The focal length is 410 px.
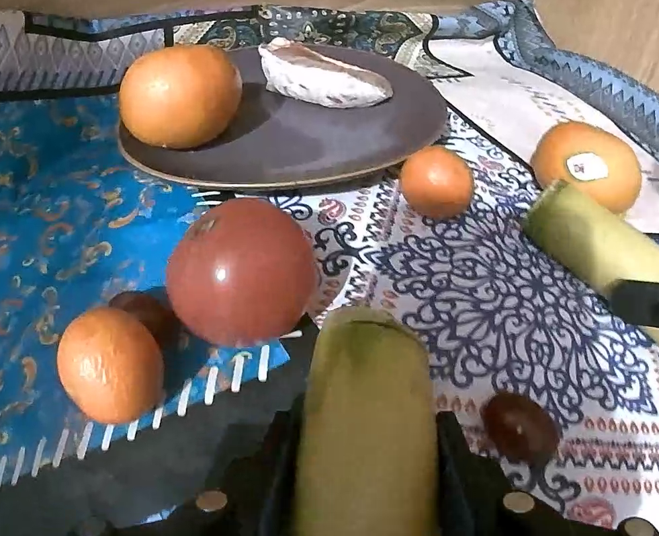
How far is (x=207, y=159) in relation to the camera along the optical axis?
8.14 inches

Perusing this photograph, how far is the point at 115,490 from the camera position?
4.03 inches

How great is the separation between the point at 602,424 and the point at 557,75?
15.80 inches

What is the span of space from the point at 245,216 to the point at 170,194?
0.092 m

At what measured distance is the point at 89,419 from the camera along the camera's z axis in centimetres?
11.9

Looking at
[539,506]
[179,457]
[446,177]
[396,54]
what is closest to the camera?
[539,506]

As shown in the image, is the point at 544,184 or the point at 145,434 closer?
the point at 145,434

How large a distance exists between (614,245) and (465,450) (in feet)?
0.383

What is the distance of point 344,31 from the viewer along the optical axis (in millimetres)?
324

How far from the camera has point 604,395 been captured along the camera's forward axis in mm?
126

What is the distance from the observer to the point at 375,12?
0.311 meters

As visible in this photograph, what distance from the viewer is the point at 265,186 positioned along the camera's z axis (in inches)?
6.65

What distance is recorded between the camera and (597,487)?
0.324 feet

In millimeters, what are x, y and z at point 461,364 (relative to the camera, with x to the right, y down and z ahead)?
(47, 34, 137)

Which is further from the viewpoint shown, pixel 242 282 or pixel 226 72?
pixel 226 72

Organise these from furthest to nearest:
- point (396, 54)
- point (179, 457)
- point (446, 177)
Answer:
point (396, 54) → point (446, 177) → point (179, 457)

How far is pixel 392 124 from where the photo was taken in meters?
0.233

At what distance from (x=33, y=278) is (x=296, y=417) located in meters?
0.150

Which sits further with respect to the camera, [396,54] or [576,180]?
[396,54]

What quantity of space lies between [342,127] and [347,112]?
0.019 metres

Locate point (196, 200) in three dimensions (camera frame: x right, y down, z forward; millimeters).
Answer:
(-64, -33, 192)

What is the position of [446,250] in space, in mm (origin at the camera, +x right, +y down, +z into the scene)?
(51, -8, 175)
